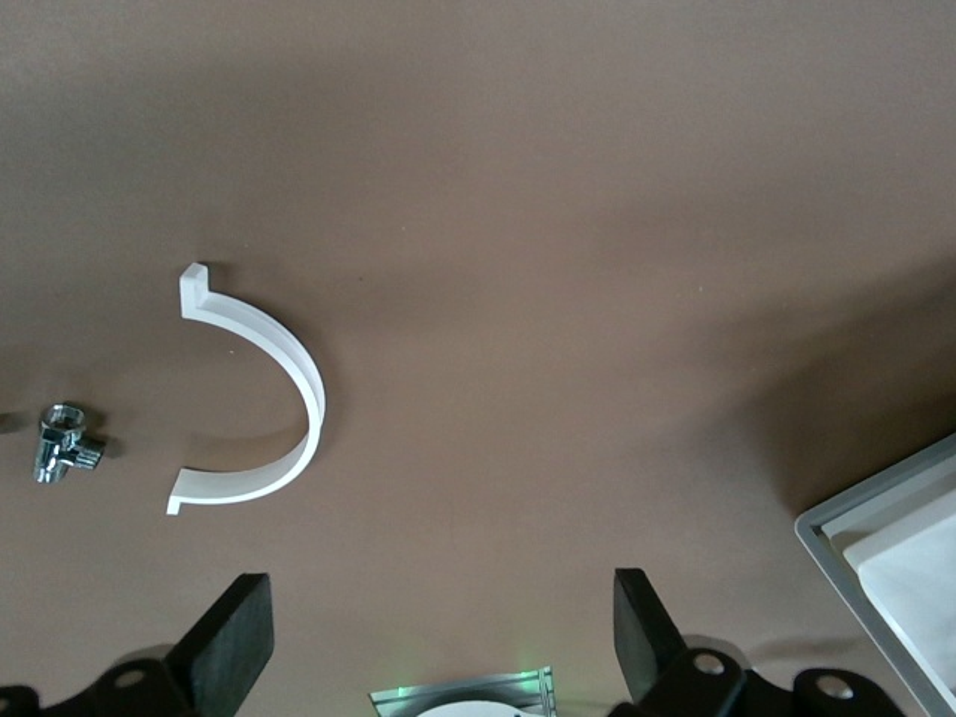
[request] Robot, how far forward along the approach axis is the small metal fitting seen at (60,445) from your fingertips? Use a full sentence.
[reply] The along-axis distance from the fingertips to the small metal fitting seen at (60,445) works out to 21.9cm.
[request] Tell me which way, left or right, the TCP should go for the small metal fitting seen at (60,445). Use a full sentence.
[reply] The small metal fitting seen at (60,445) is positioned to the gripper's left.
